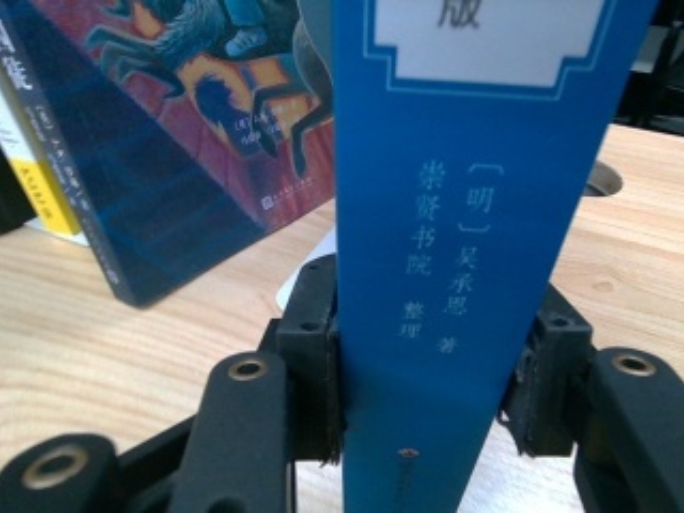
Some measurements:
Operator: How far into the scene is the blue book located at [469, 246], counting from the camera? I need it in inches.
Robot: Depth: 2.2 in.
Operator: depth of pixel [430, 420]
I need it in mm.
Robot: Pixel [430, 420] sits about 78 mm away.
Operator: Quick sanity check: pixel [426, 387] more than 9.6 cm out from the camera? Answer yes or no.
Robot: No
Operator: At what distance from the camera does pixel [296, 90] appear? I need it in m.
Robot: Approximately 0.219 m.
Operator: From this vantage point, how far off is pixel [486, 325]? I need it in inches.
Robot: Close to 2.5 in.
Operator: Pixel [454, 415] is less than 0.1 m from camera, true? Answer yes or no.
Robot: Yes
